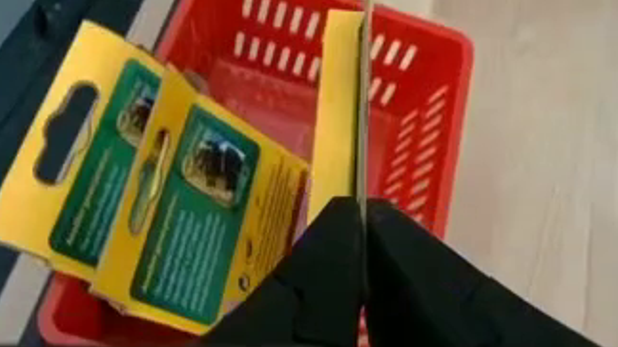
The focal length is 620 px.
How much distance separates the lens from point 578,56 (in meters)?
0.330

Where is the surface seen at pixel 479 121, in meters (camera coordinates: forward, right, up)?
(0.303, 0.084, 0.026)

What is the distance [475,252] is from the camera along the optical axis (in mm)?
278

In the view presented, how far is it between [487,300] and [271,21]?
207 millimetres

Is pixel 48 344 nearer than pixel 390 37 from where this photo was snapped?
Yes

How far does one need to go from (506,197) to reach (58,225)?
201 millimetres

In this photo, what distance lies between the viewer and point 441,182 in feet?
0.741

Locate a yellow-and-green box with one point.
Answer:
[342,111]

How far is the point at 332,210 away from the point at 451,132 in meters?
0.145

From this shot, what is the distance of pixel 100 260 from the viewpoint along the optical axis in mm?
162

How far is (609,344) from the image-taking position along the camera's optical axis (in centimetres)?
27.4

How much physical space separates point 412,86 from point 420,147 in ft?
0.098

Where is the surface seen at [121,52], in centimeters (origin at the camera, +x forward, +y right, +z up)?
(19.0, -5.9, 3.8)

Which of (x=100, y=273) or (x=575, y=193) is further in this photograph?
(x=575, y=193)

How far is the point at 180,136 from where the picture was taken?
0.185 meters

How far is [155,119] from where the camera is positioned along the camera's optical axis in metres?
0.180

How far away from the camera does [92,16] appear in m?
0.685
